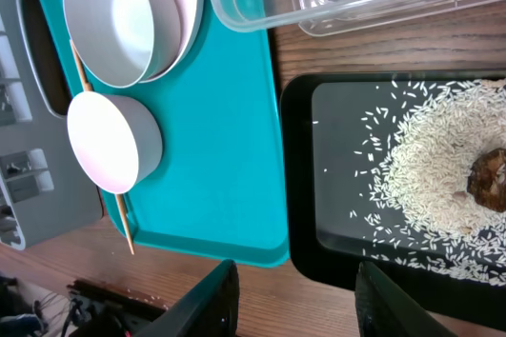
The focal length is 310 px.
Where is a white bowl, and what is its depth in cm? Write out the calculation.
Position in the image: (112, 128)
Edges: (79, 93), (144, 176)
Size in the image = √((144 - 79)² + (176 - 93)²) = 105 px
Actual size ≈ 11.2 cm
Depth = focal length · actual size / size in the image = 310 · 11.2 / 105 = 33.1 cm
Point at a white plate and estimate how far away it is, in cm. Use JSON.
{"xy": [189, 21], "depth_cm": 29.1}
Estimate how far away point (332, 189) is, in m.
0.29
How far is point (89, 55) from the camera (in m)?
0.32
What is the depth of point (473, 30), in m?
0.21
